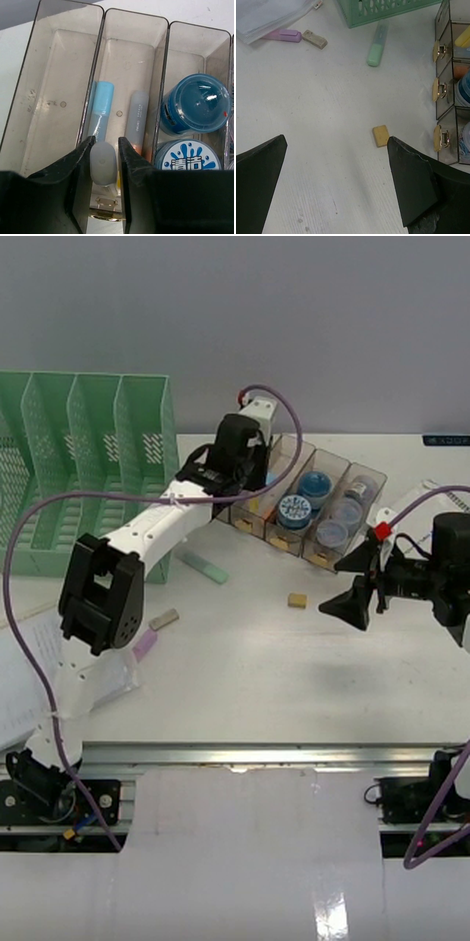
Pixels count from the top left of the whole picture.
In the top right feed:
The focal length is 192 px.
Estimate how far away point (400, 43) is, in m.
0.389
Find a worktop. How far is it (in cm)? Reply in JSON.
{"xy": [310, 97], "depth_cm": 35.7}
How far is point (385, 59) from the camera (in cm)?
37.7
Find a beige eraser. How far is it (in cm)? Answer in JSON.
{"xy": [315, 40], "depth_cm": 39.3}
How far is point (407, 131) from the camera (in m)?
0.321
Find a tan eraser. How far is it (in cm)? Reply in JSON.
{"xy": [381, 135], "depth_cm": 30.8}
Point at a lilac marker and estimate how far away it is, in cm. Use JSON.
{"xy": [283, 35], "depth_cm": 39.9}
